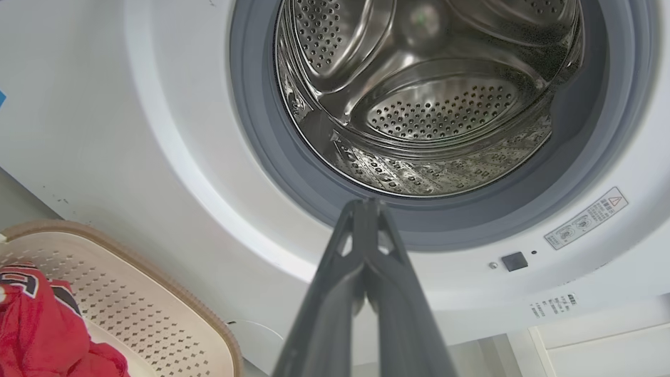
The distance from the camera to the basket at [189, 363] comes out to 47.1 cm.
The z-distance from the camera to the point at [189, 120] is 36.3 cm.
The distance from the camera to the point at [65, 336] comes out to 34.4 cm.
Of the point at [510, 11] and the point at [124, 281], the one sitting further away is the point at [510, 11].
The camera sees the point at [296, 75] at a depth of 69.0 cm.
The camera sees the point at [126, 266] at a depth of 40.9 cm.
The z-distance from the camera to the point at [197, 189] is 39.3 cm.
